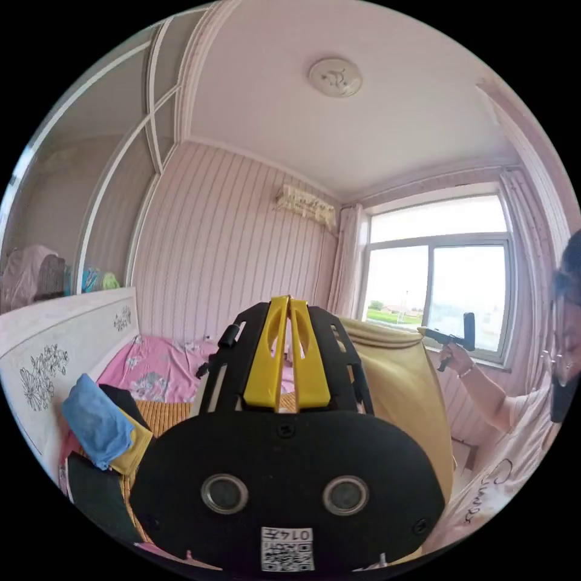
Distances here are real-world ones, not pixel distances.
point (x=209, y=318) distance from point (x=344, y=283) = 2.38 meters
point (x=189, y=177) vs point (x=414, y=212) nearer camera = point (x=189, y=177)
lens-to-point (x=209, y=318) distance = 2.32 meters
lens-to-point (x=298, y=216) distance = 2.89 meters
point (x=302, y=161) depth from viewpoint = 2.42 meters
